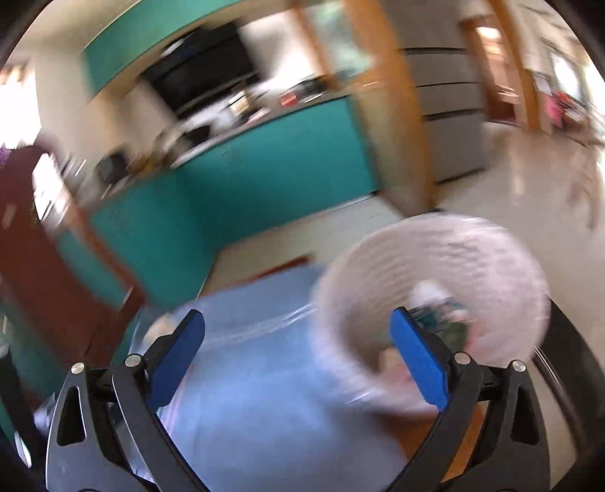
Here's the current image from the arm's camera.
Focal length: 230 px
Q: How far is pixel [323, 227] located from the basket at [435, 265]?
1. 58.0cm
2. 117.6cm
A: 2.
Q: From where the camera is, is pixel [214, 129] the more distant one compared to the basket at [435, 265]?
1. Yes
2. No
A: 1.
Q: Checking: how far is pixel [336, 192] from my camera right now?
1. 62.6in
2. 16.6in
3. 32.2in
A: 1.
